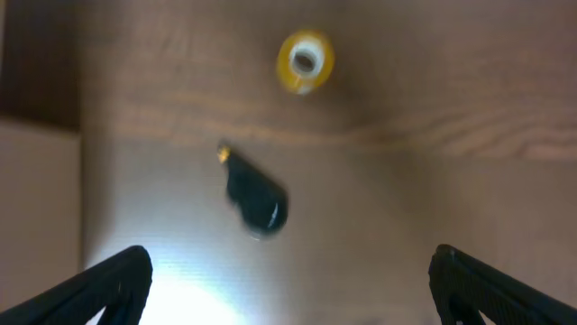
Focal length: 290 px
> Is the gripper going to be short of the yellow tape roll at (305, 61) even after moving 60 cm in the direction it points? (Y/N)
N
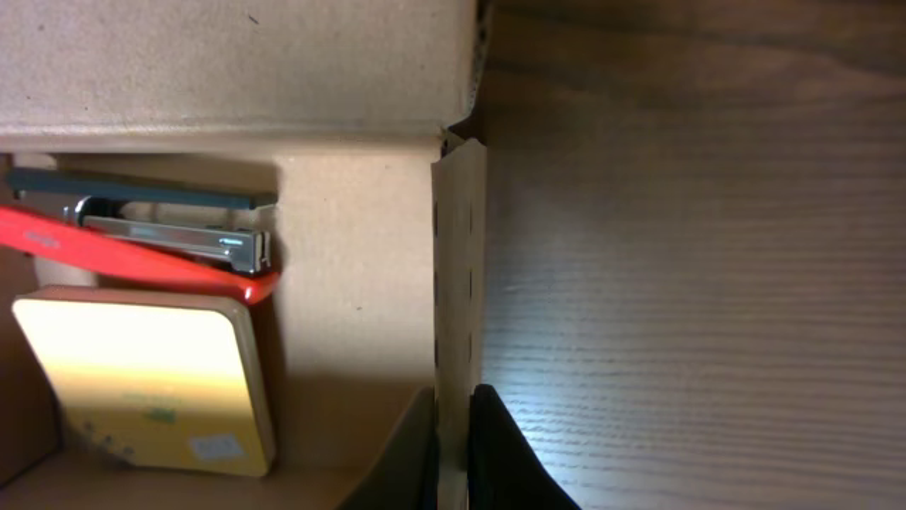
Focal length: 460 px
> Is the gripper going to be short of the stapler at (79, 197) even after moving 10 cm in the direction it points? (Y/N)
N
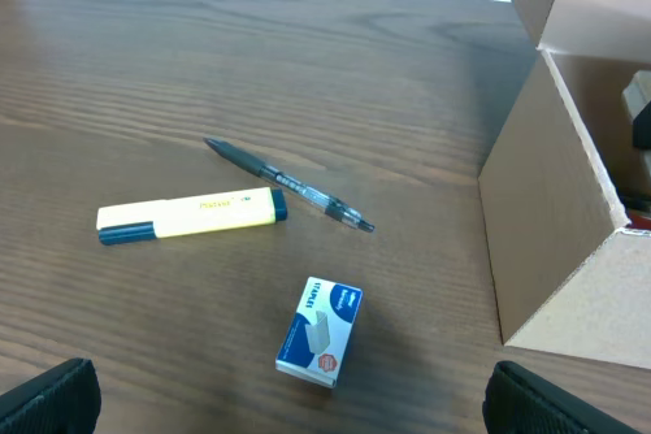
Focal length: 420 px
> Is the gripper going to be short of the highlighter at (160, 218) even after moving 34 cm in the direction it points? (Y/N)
N
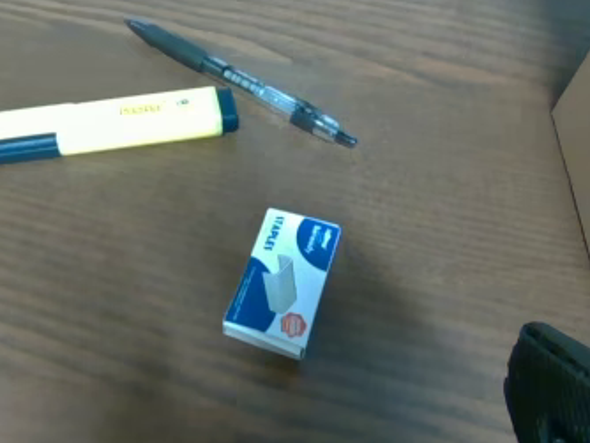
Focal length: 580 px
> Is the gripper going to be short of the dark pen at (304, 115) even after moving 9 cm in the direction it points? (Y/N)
Y
